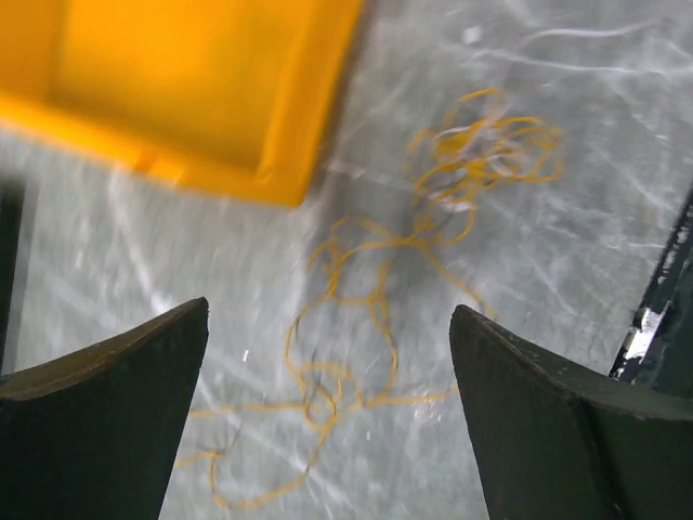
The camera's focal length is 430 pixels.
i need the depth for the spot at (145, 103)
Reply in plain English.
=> The camera is 24.1 cm from the spot at (145, 103).
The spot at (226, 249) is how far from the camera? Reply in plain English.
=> Around 25.1 cm.
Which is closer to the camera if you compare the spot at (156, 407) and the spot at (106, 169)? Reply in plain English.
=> That's the spot at (156, 407).
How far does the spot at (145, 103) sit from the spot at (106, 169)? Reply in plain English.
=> About 4.7 cm.
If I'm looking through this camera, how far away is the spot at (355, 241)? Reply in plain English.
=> 24.2 cm or so.
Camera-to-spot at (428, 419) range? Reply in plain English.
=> Looks like 25.4 cm.
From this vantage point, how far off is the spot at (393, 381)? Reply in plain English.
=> The depth is 25.3 cm.
